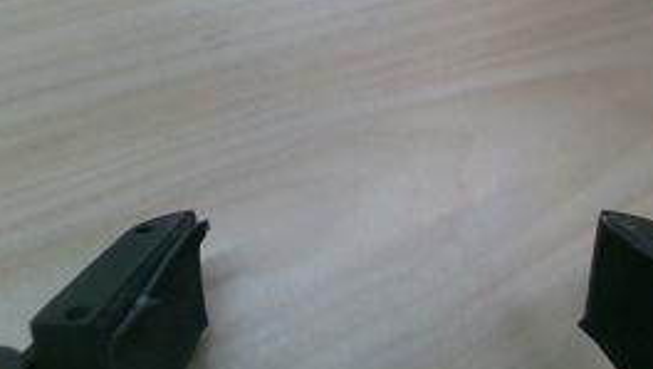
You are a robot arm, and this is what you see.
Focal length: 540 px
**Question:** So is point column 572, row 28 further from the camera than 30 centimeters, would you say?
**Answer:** no

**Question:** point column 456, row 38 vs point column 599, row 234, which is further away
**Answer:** point column 456, row 38

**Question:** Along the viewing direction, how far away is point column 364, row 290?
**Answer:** around 11.4 centimeters

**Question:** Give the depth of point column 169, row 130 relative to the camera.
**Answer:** around 12.6 centimeters

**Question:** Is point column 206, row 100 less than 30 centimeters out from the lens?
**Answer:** yes

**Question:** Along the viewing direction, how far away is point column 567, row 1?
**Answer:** around 15.3 centimeters

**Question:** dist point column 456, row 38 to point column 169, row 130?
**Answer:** around 7.8 centimeters

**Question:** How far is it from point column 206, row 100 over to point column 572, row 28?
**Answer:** around 10.2 centimeters

